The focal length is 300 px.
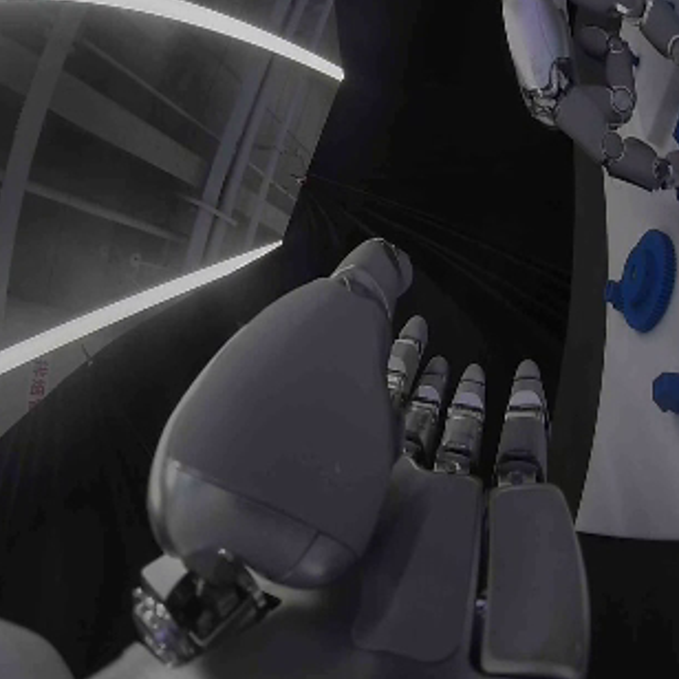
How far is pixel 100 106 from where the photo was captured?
1.325 m

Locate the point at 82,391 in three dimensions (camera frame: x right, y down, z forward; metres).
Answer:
(-0.776, 0.164, 0.728)

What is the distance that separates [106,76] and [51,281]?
1.253 metres

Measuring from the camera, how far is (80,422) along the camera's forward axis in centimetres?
67.3

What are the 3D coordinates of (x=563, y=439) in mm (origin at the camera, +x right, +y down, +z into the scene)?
(216, 87, 249)

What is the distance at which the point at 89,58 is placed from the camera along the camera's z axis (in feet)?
3.819

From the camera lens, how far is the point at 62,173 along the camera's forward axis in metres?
1.353

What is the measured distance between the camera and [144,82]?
5.155ft

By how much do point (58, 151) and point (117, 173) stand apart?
1.605ft

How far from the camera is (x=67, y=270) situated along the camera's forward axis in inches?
65.16

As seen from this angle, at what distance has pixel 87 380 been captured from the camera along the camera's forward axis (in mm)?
754

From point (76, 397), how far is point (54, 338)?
65.0 centimetres

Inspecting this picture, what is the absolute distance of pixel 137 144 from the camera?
167.6cm

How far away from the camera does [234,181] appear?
8.445 feet

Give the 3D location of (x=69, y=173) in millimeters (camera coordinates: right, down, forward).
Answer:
(-1833, -813, 1396)
